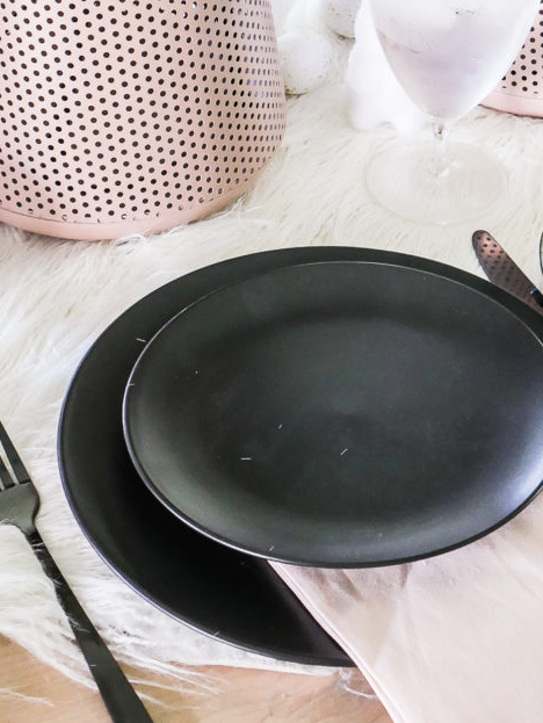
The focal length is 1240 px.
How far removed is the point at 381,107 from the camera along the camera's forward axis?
69cm

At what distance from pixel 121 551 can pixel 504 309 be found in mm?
187

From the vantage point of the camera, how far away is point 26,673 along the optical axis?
18.3 inches

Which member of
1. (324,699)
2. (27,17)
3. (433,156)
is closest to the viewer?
(324,699)

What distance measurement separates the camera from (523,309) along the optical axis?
527 millimetres

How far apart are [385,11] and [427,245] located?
0.40ft

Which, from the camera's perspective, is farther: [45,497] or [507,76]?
[507,76]

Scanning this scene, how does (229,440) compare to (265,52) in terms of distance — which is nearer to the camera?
(229,440)

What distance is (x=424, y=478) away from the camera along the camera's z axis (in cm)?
46

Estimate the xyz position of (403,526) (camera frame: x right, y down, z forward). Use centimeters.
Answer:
(5, 6, 45)

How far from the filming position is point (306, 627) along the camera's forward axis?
442mm

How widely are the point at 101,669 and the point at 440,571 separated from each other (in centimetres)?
13

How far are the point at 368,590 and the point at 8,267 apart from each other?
0.89 ft

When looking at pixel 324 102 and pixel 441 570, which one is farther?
pixel 324 102

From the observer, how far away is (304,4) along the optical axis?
0.76 metres

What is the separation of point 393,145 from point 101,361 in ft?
0.81

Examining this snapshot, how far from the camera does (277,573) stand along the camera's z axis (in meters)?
0.46

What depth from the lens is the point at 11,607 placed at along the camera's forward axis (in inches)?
18.7

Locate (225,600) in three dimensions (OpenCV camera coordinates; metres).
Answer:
(-0.02, 0.08, 0.45)

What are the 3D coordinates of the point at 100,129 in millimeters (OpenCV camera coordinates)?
(-80, -109, 576)

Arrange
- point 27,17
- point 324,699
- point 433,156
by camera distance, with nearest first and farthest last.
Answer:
point 324,699, point 27,17, point 433,156

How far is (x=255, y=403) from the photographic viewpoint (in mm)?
493

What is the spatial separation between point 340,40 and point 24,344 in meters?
0.30
